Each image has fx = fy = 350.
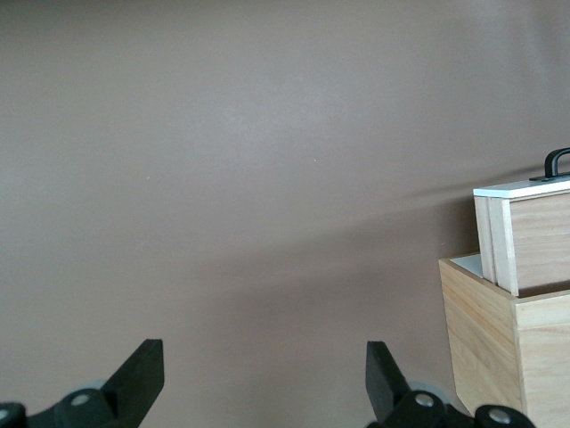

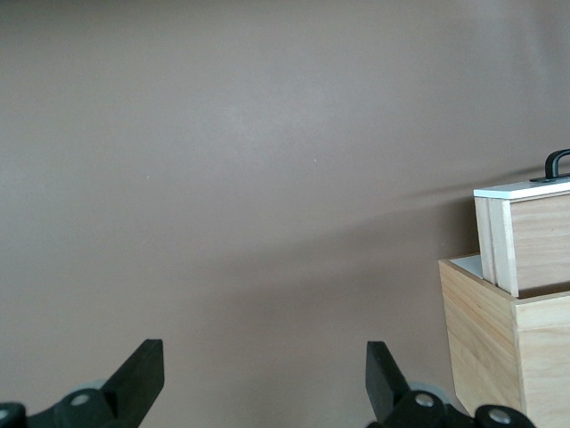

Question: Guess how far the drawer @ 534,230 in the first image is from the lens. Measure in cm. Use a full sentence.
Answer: The distance between the camera and the drawer @ 534,230 in the first image comes out to 42.8 cm.

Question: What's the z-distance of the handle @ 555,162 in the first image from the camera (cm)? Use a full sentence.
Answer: From where the picture was taken, the handle @ 555,162 in the first image is about 42.6 cm away.

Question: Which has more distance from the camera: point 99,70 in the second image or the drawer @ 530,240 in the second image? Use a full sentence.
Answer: Out of the drawer @ 530,240 in the second image and point 99,70 in the second image, the one further from the camera is point 99,70 in the second image.

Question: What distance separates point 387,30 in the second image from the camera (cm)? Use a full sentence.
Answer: Point 387,30 in the second image is at a depth of 52.7 cm.

